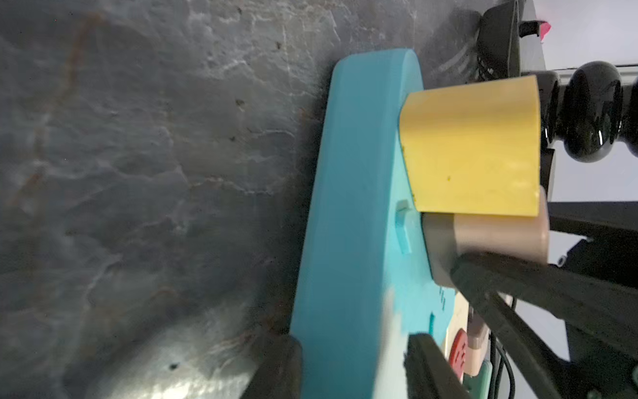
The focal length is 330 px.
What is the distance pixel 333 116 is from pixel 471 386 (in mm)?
328

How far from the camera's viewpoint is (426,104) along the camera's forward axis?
10.1 cm

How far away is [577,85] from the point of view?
30.7cm

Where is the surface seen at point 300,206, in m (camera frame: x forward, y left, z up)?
(0.129, 0.007, -0.002)

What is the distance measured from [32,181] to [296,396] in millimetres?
76

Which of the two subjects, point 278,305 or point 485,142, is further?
point 278,305

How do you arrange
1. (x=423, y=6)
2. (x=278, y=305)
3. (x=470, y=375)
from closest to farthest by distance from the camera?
(x=278, y=305), (x=423, y=6), (x=470, y=375)

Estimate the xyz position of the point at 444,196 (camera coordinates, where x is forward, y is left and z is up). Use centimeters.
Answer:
(10.8, -4.3, 0.1)

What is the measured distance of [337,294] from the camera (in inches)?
3.92

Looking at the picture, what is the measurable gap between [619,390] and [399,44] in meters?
0.158

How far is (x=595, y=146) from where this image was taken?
31.0 centimetres

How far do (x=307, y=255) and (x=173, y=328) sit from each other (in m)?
0.041

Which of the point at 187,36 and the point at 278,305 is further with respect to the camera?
the point at 278,305

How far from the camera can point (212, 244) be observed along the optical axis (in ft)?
0.341

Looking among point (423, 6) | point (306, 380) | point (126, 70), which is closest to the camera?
point (126, 70)

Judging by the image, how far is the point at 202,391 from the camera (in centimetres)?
11.0

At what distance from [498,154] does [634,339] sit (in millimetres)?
57

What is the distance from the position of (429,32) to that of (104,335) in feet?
0.670

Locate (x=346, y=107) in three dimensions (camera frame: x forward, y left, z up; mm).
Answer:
(112, -10, 30)

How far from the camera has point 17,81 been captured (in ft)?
0.219

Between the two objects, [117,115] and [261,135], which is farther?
[261,135]

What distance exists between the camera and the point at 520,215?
0.100 meters

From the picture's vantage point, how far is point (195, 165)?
95mm
